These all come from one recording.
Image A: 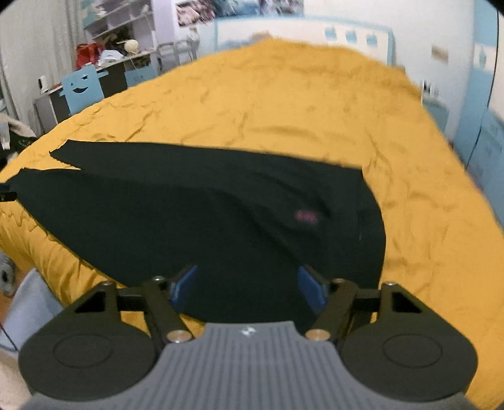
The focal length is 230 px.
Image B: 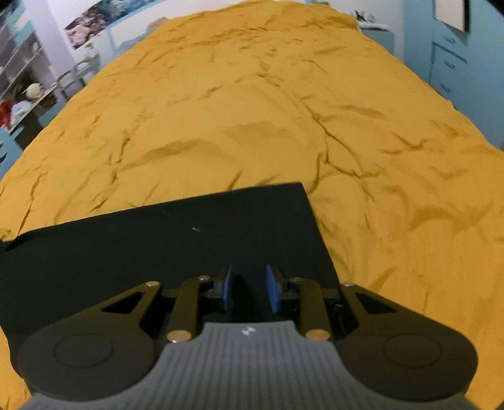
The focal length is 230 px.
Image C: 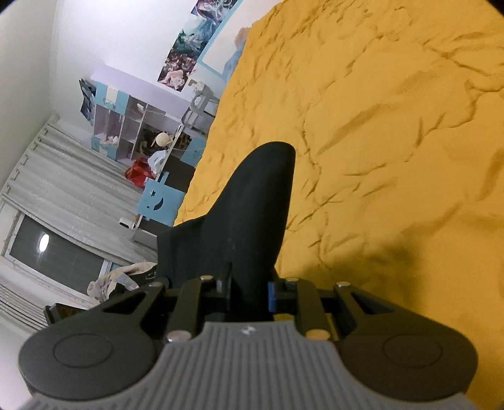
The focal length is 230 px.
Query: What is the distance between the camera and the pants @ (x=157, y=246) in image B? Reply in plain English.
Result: The pants @ (x=157, y=246) in image B is at a depth of 18.8 cm.
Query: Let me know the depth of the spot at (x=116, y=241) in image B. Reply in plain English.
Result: The spot at (x=116, y=241) in image B is at a depth of 19.8 cm.
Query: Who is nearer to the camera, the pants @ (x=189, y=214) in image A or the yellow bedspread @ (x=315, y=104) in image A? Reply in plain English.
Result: Of the pants @ (x=189, y=214) in image A and the yellow bedspread @ (x=315, y=104) in image A, nearest the camera position is the pants.
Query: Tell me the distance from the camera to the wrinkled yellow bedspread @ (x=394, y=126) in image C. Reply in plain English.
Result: Looking through the camera, the wrinkled yellow bedspread @ (x=394, y=126) in image C is about 29.6 cm away.
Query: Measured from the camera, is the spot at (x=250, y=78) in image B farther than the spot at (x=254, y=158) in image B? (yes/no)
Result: yes
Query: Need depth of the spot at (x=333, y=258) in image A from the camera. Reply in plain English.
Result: The z-distance from the camera to the spot at (x=333, y=258) in image A is 24.7 cm.
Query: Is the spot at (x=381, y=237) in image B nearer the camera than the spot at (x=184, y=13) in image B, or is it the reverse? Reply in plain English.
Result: When the spot at (x=381, y=237) in image B and the spot at (x=184, y=13) in image B are compared by distance to the camera, the closer is the spot at (x=381, y=237) in image B.
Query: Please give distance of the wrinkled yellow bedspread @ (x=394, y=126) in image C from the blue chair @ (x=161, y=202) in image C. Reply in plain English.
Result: Measured point to point, the wrinkled yellow bedspread @ (x=394, y=126) in image C and the blue chair @ (x=161, y=202) in image C are 202.8 cm apart.
